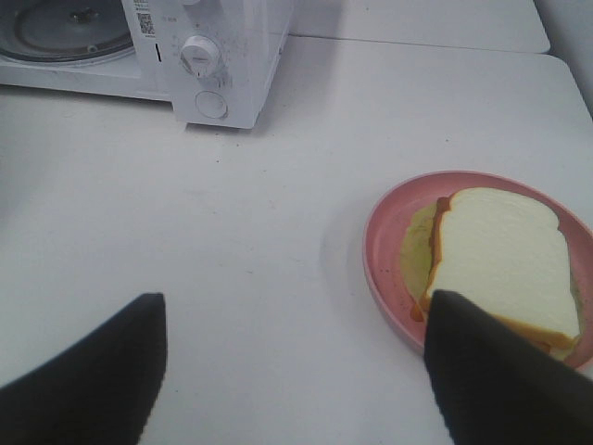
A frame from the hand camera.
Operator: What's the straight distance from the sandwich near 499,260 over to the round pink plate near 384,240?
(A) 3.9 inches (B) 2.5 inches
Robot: A
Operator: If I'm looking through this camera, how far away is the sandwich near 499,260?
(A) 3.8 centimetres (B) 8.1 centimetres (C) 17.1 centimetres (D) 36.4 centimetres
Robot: D
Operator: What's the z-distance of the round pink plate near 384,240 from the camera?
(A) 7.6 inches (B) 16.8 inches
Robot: B
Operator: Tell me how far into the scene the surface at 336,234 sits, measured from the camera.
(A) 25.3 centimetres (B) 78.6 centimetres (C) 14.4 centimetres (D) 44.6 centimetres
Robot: D
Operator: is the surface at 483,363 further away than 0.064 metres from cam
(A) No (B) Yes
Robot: B
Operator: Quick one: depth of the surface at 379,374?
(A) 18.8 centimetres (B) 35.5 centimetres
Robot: B
